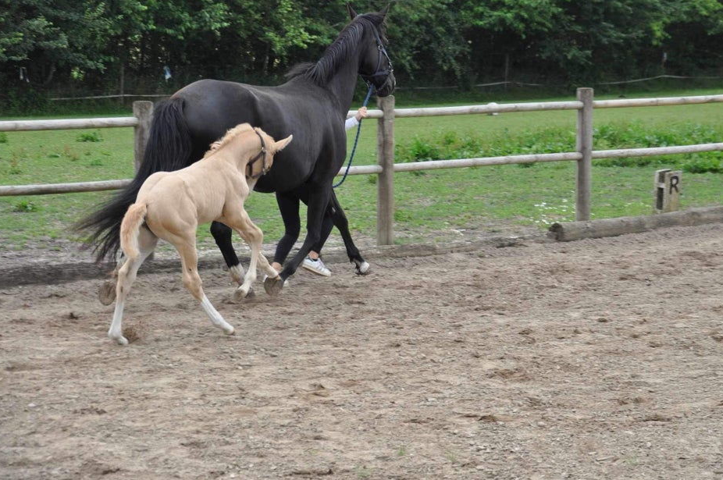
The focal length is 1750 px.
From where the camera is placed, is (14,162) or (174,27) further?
(174,27)

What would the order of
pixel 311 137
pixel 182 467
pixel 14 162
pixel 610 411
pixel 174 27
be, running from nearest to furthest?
pixel 182 467 < pixel 610 411 < pixel 311 137 < pixel 14 162 < pixel 174 27

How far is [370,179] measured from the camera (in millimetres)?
23264

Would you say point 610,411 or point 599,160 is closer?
point 610,411

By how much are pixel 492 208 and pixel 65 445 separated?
1296cm

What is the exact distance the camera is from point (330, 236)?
16.7m

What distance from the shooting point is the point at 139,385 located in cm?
835

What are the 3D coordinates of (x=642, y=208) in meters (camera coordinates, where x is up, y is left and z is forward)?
(0.34, -3.08, 19.08)

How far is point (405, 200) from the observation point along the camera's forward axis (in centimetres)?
2023

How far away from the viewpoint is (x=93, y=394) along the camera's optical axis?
316 inches

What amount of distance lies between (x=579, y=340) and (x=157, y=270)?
4.47m

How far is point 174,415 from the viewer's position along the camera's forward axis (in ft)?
24.7

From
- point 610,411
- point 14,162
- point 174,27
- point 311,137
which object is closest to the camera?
point 610,411

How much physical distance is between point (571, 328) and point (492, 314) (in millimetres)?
890

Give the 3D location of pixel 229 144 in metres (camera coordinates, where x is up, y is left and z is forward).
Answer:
(0.59, 0.81, 10.79)

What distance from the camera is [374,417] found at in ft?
25.0

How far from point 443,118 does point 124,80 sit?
11.8 metres

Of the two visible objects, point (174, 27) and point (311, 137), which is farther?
point (174, 27)

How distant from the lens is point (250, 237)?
1091 cm

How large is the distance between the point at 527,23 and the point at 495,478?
6344 cm

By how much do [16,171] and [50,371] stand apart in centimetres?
1319

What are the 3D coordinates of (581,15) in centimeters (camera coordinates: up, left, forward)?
(929, -908, 7213)

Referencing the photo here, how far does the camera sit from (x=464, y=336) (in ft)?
33.8
